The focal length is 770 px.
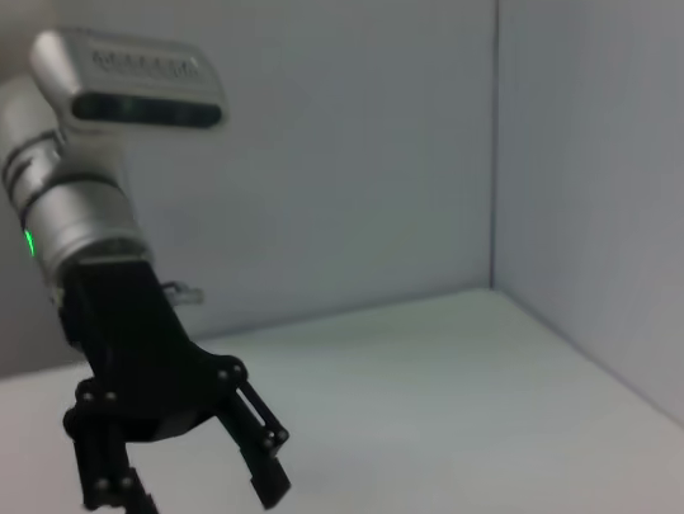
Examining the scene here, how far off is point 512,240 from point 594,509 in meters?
0.354

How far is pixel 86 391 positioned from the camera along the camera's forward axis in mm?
362

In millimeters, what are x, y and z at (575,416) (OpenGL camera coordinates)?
(191, -131, -630)

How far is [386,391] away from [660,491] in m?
0.245

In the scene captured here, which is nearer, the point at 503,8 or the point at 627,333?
the point at 627,333

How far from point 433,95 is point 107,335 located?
20.33 inches

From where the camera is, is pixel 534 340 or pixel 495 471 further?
pixel 534 340

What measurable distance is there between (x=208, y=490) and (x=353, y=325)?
29.7cm

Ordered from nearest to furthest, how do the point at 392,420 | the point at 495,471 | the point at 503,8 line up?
the point at 495,471
the point at 392,420
the point at 503,8

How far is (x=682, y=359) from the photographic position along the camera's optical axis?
1.930 ft

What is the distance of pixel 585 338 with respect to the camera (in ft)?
2.364

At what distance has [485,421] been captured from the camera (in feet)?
2.078

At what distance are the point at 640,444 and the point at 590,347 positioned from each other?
140mm

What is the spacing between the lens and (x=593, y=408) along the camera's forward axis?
0.640 m

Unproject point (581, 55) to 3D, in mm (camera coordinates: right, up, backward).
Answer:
(196, 165, -635)

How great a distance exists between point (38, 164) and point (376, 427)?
0.348 m

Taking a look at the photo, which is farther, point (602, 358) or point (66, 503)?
point (602, 358)

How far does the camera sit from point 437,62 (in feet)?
2.583

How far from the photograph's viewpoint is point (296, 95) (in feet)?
2.501

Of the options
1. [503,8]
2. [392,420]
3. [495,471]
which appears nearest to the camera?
[495,471]

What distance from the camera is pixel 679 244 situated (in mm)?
563

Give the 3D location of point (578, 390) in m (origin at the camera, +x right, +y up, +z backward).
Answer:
(0.205, -0.116, -0.668)

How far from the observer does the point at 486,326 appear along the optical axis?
803 millimetres
